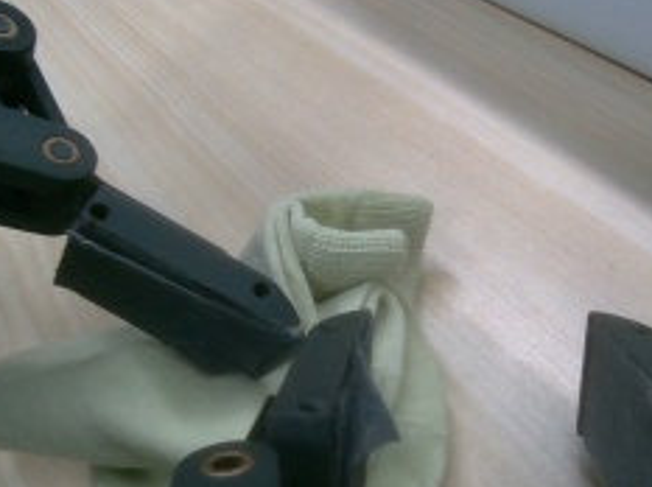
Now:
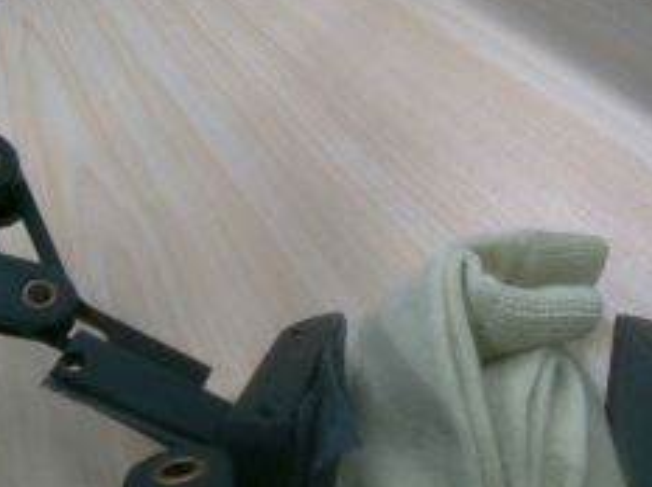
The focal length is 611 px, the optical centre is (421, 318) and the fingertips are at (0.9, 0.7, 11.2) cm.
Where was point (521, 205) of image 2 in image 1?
[371, 180]
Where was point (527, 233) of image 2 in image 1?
[356, 191]
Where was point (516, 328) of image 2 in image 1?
[333, 262]
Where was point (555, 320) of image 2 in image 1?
[365, 254]
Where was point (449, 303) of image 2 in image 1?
[281, 247]
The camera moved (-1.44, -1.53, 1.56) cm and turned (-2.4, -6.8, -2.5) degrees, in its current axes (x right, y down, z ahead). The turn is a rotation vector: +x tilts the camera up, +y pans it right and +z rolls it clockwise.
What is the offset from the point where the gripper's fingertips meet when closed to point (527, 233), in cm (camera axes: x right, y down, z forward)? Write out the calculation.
Match in image 1: (356, 191)
Lens distortion: small
Corrected for the turn = (356, 191) rotated by (2.4, 6.8, 2.5) degrees = (435, 164)
Shift in x = 435 - 527 = -92 px
Pixels from centre = 435 - 421 = 14 px
Depth = (focal length * move right - pixels from centre * move ahead) / shift = (611 * (-1.44) - 14 * 1.56) / (-92) = (-879.84 - 21.84) / (-92) = -901.68 / (-92) = 9.8 cm
Right of the camera = (x - centre x) * depth / focal length = (527 - 421) * 9.8 / 611 = 1.7 cm
Down from the camera = (y - centre y) * depth / focal length = (233 - 318) * 9.8 / 611 = -1.4 cm
Offset = (right, down, depth) - fingertips = (1.7, -1.4, 9.8) - (0.9, 0.7, 11.2) = (0.8, -2.1, -1.4) cm
Between the fingers? no
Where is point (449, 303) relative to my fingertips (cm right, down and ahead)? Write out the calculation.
Match in image 1: (281, 247)
Lens distortion: small
Corrected for the turn = (281, 247) rotated by (2.4, 6.8, 2.5) degrees = (359, 218)
Shift in x = 359 - 449 = -90 px
Pixels from centre = 359 - 421 = -62 px
Depth = (focal length * move right - pixels from centre * move ahead) / shift = (611 * (-1.44) - (-62) * 1.56) / (-90) = (-879.84 - (-96.72)) / (-90) = -783.12 / (-90) = 8.7 cm
Right of the camera = (x - centre x) * depth / focal length = (449 - 421) * 8.7 / 611 = 0.4 cm
Down from the camera = (y - centre y) * depth / focal length = (303 - 318) * 8.7 / 611 = -0.2 cm
Offset = (right, down, depth) - fingertips = (0.4, -0.2, 8.7) - (0.9, 0.7, 11.2) = (-0.5, -0.9, -2.5) cm
Between the fingers? maybe
